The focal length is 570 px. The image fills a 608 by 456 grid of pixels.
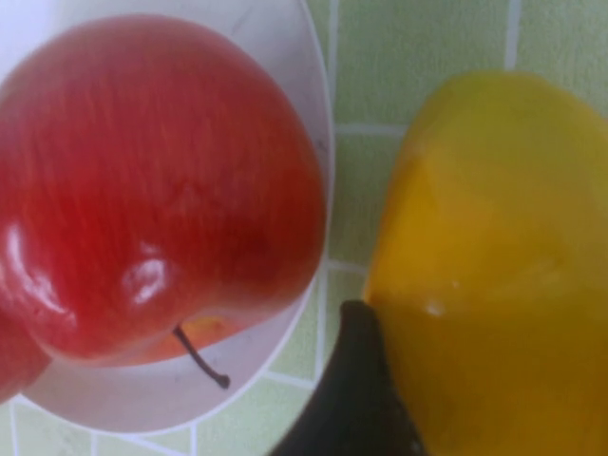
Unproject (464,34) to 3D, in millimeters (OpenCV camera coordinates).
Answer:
(43, -55, 154)

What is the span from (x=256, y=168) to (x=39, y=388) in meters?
0.154

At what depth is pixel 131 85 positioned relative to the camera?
0.381ft

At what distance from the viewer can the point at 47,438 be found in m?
0.265

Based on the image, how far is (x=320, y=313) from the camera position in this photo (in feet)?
0.607

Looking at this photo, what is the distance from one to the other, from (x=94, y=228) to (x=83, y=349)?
0.089 feet

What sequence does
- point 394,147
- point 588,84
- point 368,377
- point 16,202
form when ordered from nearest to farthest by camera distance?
1. point 368,377
2. point 16,202
3. point 588,84
4. point 394,147

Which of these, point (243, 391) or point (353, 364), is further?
point (243, 391)

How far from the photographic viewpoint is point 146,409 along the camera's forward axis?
213mm

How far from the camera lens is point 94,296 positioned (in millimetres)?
113

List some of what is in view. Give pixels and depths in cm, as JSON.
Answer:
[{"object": "apple", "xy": [152, 190], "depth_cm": 11.2}]

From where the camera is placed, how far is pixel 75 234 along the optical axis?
11.0 cm

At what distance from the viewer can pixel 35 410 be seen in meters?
0.265

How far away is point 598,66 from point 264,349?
13.0 centimetres

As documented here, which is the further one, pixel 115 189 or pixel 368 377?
pixel 115 189

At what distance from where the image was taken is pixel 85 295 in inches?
4.43

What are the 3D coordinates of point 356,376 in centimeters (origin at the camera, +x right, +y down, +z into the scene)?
(0.8, 2.0, 8.5)

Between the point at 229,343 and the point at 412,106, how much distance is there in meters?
0.103
